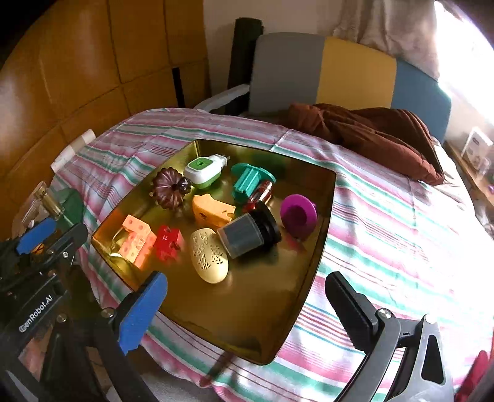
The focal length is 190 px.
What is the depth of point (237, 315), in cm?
19.5
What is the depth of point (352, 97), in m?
0.668
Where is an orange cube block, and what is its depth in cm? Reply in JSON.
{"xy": [137, 239], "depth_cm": 22.9}
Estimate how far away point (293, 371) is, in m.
0.145
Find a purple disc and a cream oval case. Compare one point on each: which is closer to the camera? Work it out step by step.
Purple disc: pixel (297, 214), depth ≈ 24.2 cm
Cream oval case: pixel (208, 254), depth ≈ 21.1 cm
Depths: 21.1 < 24.2
Closer: cream oval case
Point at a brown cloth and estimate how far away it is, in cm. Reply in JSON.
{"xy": [380, 135], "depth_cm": 35.7}
